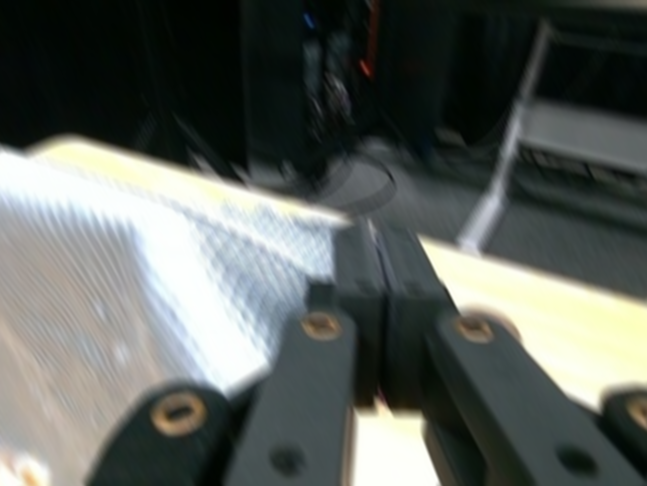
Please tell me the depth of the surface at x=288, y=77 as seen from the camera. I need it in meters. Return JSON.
{"estimate_m": 1.43}
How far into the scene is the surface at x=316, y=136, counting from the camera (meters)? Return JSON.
{"estimate_m": 1.69}
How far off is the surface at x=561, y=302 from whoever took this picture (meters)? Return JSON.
{"estimate_m": 0.34}
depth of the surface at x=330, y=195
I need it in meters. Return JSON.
{"estimate_m": 1.63}
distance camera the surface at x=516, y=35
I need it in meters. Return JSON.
{"estimate_m": 1.60}
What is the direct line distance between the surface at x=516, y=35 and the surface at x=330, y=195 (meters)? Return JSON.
{"estimate_m": 0.91}
